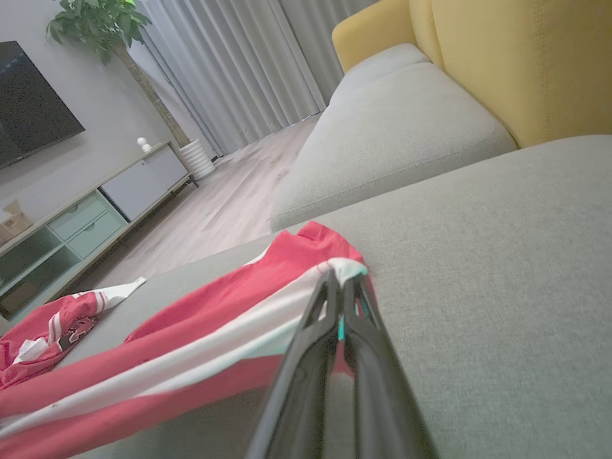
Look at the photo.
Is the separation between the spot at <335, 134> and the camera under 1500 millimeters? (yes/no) Yes
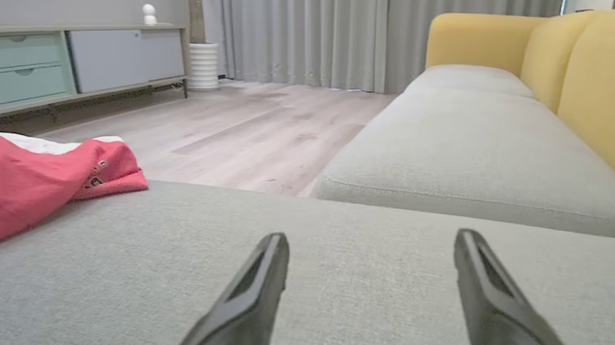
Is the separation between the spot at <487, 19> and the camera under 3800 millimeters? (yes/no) Yes
